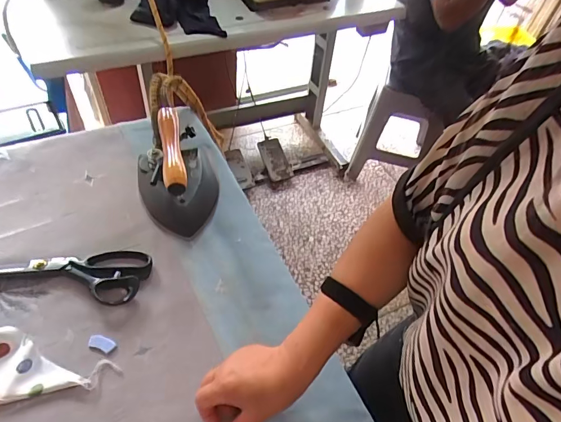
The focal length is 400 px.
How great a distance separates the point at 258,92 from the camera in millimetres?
2439

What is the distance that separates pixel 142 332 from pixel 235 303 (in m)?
0.13

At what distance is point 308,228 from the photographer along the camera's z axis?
5.765ft

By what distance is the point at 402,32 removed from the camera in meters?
1.63

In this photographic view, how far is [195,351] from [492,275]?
15.54 inches

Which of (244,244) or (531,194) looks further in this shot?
(244,244)

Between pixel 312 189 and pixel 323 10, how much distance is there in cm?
77.4

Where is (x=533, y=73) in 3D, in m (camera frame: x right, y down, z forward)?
(0.169, -0.092, 0.268)

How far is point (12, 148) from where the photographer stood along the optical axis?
28.85 inches

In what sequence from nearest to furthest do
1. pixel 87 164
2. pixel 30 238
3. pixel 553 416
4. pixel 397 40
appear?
1. pixel 553 416
2. pixel 30 238
3. pixel 87 164
4. pixel 397 40

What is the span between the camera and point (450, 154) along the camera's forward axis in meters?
0.36

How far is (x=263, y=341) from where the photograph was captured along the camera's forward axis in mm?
556

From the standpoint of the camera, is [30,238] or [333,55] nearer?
[30,238]

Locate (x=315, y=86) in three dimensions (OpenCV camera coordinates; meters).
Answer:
(0.188, -0.673, 2.172)

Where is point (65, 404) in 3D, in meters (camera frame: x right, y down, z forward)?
(-0.257, 0.231, 0.479)

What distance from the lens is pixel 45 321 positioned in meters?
0.54

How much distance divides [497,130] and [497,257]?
0.10 m

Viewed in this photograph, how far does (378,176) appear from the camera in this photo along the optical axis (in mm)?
2088

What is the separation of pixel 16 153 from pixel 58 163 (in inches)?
3.18

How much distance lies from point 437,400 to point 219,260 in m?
0.37

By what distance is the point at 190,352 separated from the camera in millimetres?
531

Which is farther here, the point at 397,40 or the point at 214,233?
the point at 397,40

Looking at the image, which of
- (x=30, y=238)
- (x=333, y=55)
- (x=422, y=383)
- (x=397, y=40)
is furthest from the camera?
(x=333, y=55)
